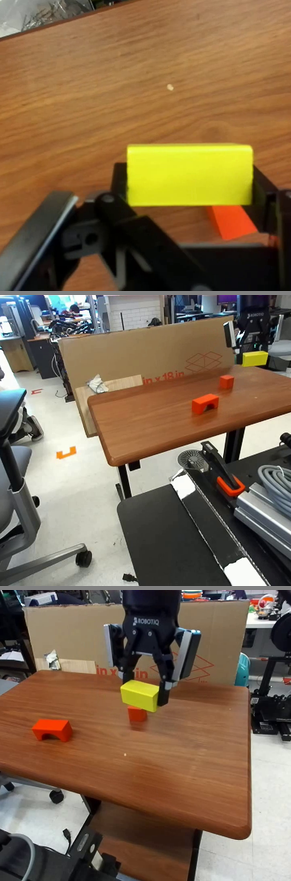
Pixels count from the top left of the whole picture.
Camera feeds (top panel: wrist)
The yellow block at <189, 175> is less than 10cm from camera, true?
No
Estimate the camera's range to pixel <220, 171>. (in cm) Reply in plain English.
Pixel <220, 171> appears at a camera distance of 14.3cm.
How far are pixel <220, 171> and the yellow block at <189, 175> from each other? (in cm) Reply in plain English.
The 3D distance between pixel <220, 171> and the yellow block at <189, 175> comes to 1.5cm.
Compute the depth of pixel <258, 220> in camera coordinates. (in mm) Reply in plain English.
In camera coordinates, pixel <258, 220> has a depth of 140mm.
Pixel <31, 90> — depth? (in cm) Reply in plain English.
The camera is separated from pixel <31, 90> by 23.7cm.
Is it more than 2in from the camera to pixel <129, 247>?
Yes
